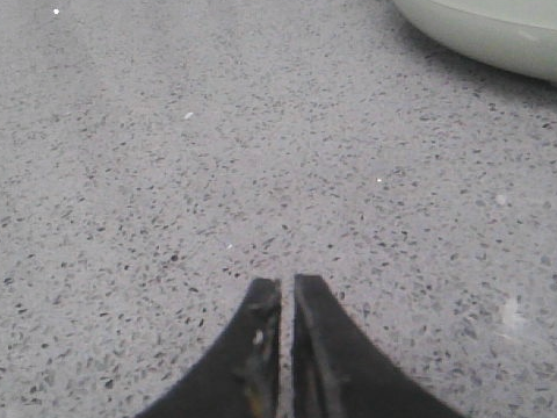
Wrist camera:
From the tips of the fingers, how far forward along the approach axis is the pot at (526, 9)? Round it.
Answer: 13 cm.
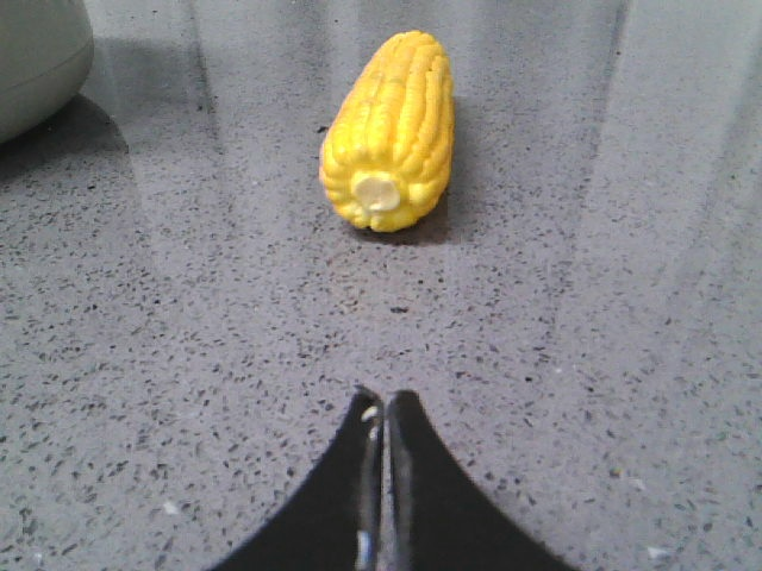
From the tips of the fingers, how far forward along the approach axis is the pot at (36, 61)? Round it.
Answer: 21 cm.
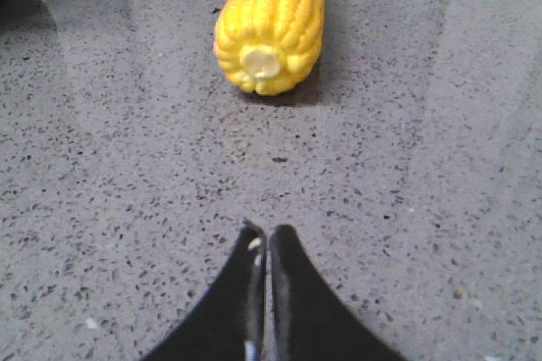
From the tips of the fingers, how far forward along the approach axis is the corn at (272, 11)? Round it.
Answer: 12 cm.
